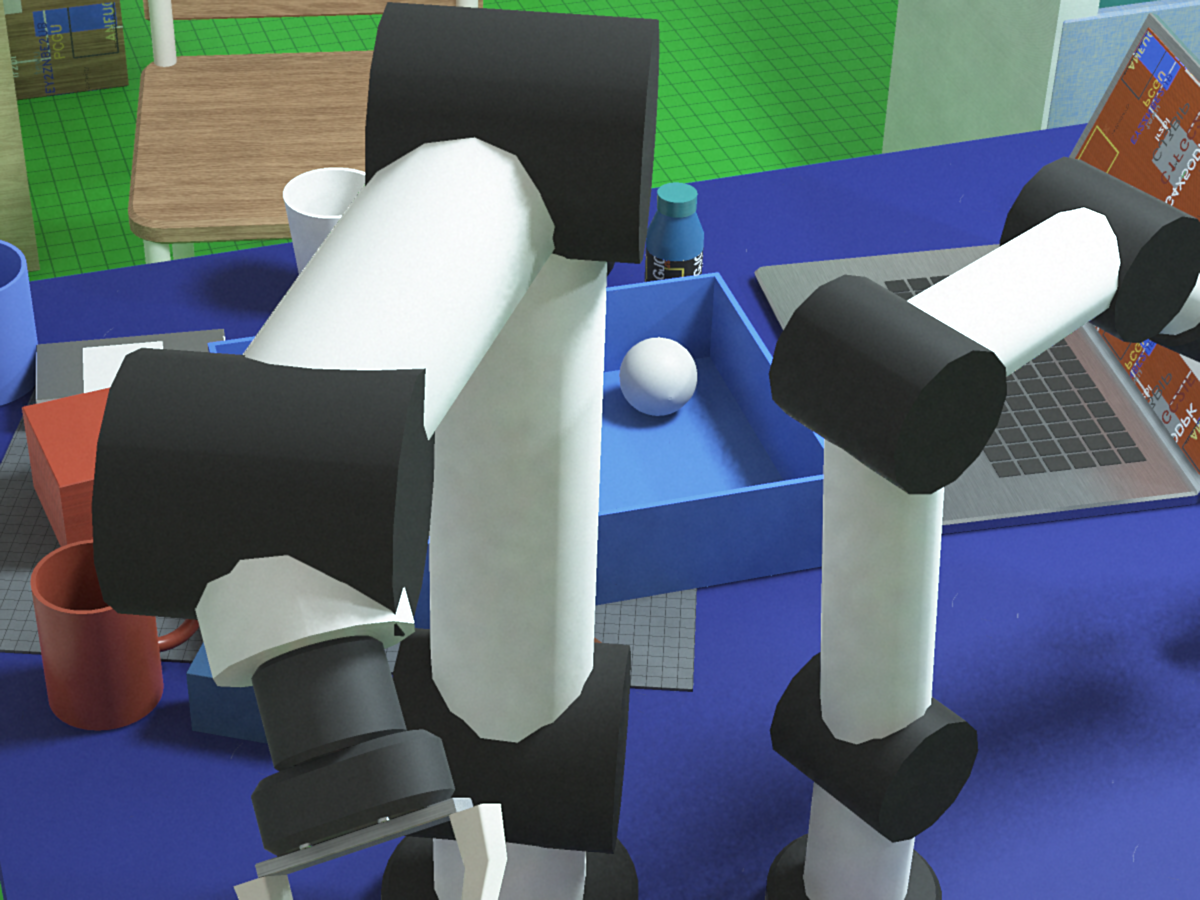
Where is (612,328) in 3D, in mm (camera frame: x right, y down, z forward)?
(9, -90, 1718)

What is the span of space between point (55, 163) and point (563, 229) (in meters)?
2.78

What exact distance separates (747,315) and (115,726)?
2.090ft

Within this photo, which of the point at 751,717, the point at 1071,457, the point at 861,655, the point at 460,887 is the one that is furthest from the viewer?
the point at 1071,457

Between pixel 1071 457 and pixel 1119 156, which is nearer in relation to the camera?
pixel 1071 457

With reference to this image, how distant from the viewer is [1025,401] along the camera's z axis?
170.9 cm

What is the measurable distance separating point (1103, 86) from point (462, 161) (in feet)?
6.27

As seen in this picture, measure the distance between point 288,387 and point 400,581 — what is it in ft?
0.29

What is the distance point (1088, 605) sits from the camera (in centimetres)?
154.1

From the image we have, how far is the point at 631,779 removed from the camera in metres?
1.40

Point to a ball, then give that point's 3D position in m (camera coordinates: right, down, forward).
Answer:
(658, 376), at (0.042, -0.053, 1.658)

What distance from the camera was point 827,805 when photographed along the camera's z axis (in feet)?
4.02

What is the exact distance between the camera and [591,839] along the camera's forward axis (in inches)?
46.59

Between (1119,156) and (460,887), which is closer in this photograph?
(460,887)

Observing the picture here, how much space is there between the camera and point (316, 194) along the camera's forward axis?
5.890ft

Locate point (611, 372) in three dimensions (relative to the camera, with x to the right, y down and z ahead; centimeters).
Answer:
(0.9, -5.8, 174.0)

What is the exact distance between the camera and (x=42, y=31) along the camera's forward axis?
12.240 ft

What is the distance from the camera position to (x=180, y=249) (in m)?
3.06
